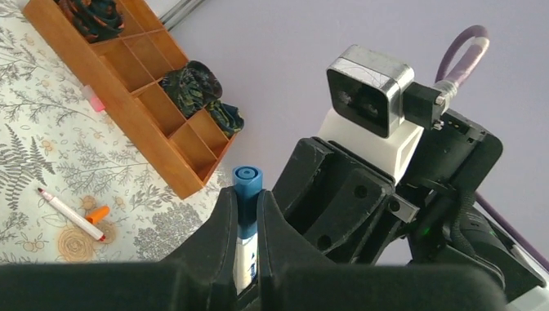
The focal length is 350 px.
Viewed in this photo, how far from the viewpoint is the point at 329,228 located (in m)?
0.190

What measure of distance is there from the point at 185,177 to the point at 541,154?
1.882ft

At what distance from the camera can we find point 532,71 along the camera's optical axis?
591 mm

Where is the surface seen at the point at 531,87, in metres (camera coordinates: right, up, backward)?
(0.421, 0.111, -0.592)

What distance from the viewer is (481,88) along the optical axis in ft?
2.033

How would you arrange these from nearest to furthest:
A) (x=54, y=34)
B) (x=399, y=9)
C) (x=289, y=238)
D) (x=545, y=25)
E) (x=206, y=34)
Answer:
(x=289, y=238), (x=54, y=34), (x=545, y=25), (x=399, y=9), (x=206, y=34)

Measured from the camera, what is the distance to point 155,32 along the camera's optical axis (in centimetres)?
66.1

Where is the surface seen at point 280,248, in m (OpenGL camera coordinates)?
(0.001, -0.023, -0.086)

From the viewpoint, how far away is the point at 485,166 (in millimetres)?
250

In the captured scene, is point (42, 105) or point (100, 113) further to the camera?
point (100, 113)

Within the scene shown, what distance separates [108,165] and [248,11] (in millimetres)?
499

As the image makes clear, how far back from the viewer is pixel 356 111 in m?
0.207

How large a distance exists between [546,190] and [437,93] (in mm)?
547

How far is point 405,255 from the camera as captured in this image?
2.144ft

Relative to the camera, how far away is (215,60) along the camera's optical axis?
0.819 m

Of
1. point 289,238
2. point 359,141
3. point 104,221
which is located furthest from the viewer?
point 104,221

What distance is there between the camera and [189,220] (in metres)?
0.540

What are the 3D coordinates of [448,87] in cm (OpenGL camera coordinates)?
(9.0, 3.5, -18.7)

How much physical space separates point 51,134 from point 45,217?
0.356ft

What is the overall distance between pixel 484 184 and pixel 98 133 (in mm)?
625

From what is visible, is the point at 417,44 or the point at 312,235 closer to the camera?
the point at 312,235

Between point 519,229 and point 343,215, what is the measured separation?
1.839 ft

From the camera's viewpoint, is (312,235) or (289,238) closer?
(289,238)
